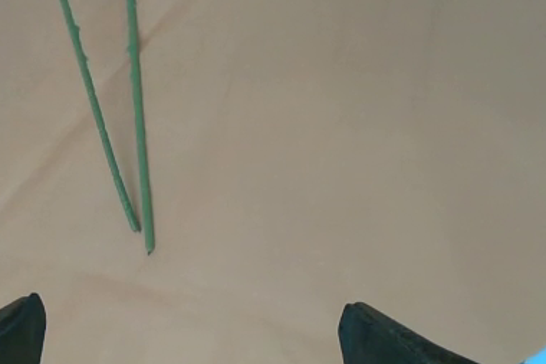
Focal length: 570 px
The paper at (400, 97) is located 20.3 cm from the end effector's fingertips.
